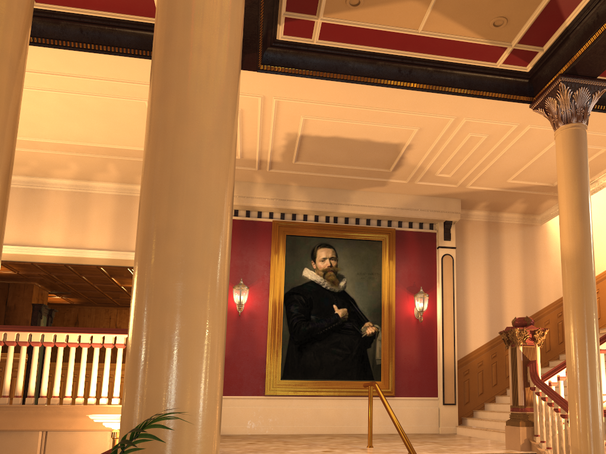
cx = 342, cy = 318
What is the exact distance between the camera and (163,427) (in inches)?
49.3

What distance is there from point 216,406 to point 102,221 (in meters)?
9.36

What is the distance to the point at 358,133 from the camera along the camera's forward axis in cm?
808

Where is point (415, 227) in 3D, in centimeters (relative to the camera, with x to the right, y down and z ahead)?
(149, -192, 1087)

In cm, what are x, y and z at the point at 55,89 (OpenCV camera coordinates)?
(-395, -311, 698)

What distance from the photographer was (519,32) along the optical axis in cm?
568

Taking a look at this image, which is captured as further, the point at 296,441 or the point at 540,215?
the point at 540,215

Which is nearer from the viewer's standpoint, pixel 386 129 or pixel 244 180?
pixel 386 129

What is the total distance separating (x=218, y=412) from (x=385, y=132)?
7058 mm

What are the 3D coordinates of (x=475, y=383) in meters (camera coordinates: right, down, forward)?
(2.78, 1.37, 10.77)

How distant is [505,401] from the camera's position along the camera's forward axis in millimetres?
10385

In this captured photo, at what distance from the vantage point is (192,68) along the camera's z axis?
6.33 ft

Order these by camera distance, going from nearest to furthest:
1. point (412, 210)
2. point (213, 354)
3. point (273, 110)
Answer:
point (213, 354)
point (273, 110)
point (412, 210)

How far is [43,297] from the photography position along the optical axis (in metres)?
12.2

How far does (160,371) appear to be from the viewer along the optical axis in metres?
1.75

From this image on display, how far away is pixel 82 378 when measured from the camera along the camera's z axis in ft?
19.4

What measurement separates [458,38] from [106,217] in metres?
7.30

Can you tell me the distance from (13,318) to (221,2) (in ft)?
38.5

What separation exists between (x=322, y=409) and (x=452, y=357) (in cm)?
282

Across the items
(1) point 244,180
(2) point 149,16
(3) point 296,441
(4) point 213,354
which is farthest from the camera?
(1) point 244,180

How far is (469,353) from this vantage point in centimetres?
1086

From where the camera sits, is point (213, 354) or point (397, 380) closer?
point (213, 354)

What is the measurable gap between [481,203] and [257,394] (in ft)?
19.9
